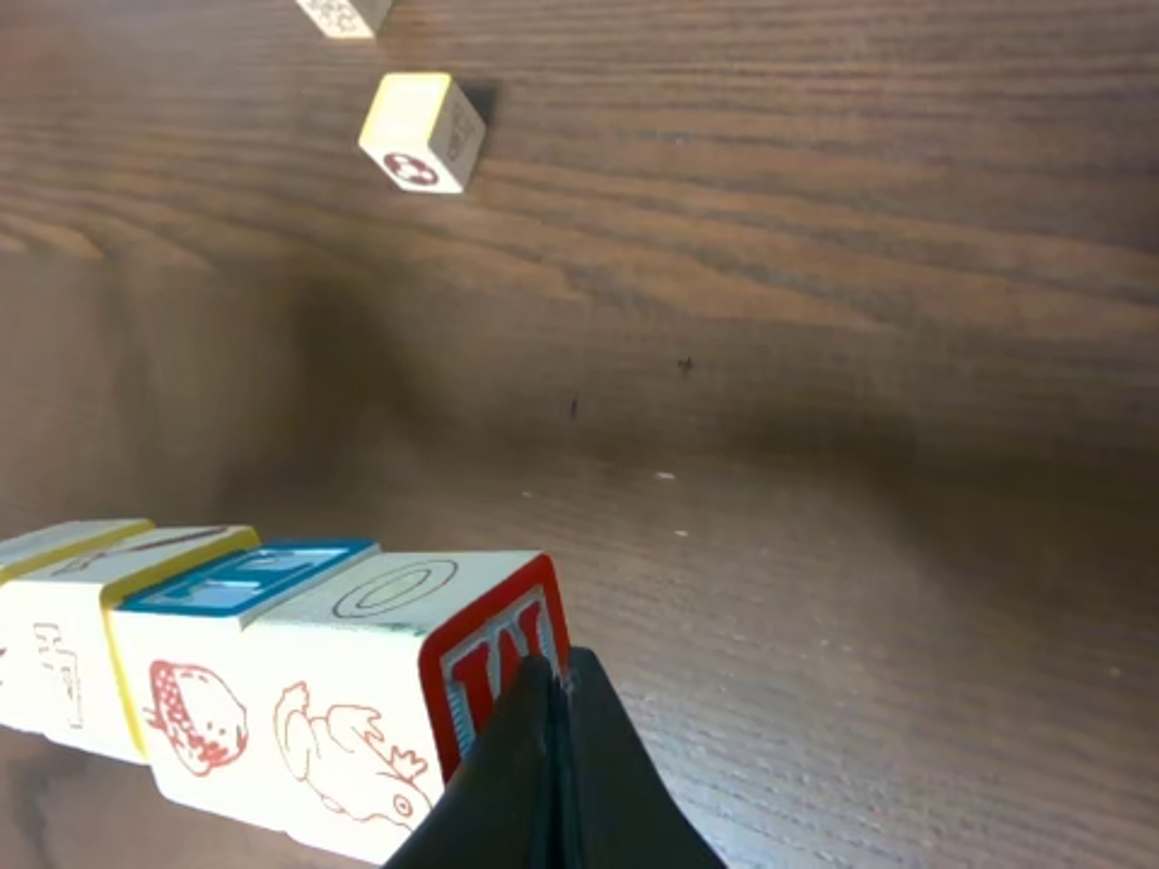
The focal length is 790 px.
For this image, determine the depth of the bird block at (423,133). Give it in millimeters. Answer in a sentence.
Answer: The distance from the camera to the bird block at (423,133) is 277 millimeters.
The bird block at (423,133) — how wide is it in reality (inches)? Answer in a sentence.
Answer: Measured across, the bird block at (423,133) comes to 1.6 inches.
